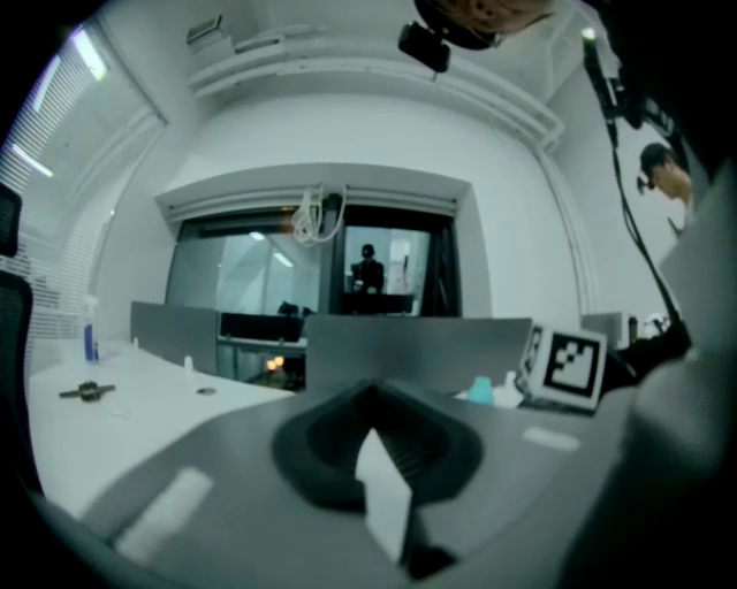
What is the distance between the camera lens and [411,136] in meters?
0.846

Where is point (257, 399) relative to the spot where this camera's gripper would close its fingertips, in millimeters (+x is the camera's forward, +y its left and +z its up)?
(283, 326, -244)

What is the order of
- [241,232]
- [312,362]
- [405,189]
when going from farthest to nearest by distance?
[241,232], [405,189], [312,362]

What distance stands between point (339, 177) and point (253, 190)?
54.2cm

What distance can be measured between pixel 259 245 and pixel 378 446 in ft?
5.530

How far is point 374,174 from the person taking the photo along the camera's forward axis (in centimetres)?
82.2

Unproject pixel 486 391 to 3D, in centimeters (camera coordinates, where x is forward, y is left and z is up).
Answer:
(24.7, -20.4, -17.1)

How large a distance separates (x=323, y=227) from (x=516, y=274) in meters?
1.107

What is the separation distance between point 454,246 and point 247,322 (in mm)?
1749

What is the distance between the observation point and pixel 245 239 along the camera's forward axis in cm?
138.2

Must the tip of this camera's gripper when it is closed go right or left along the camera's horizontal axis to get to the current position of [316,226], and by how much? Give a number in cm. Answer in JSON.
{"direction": "left", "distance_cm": 30.1}

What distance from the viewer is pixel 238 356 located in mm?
1388

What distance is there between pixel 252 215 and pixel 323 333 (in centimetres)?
123.1

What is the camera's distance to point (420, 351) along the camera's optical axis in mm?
480

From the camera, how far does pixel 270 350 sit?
1326mm

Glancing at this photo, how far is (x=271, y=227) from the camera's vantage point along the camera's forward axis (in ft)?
3.891

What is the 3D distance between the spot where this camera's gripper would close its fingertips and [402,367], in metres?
0.406

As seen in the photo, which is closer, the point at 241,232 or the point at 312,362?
the point at 312,362

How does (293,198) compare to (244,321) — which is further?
(244,321)

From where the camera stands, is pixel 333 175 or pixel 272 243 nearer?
pixel 333 175

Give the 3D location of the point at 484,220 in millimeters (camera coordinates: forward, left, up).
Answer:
(785, -608, 398)

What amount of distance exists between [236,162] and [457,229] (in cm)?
140.5

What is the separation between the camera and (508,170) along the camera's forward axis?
0.915 m

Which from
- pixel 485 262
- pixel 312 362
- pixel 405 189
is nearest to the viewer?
pixel 312 362

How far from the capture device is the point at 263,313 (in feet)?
4.358

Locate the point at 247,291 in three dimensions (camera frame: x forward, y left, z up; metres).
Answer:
(1.332, 1.081, 0.026)

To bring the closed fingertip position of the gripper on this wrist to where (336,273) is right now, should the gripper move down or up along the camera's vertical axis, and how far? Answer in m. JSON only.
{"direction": "up", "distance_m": 0.173}
